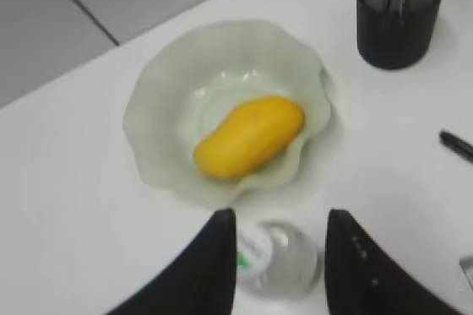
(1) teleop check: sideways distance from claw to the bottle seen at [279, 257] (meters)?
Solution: Right by 0.002 metres
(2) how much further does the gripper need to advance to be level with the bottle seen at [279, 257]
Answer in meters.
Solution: 0.102 metres
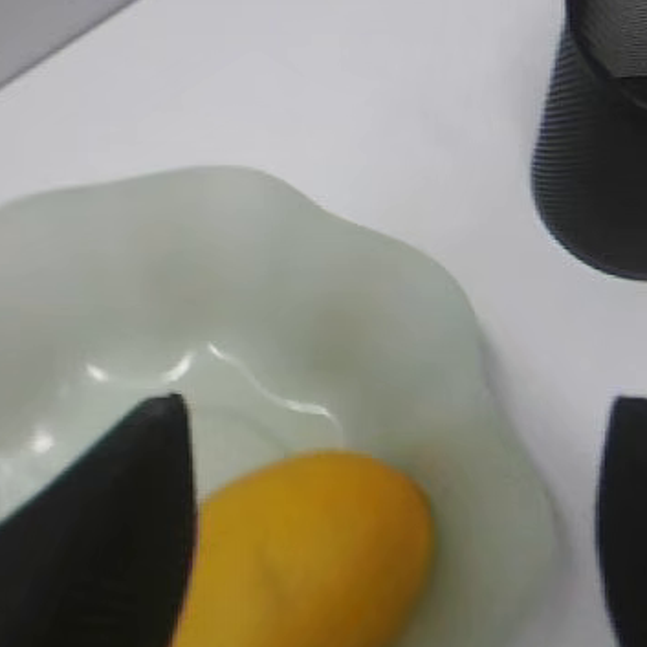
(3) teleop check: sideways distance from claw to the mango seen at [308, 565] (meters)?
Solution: Left by 0.018 metres
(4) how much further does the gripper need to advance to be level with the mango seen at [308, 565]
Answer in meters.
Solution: 0.077 metres
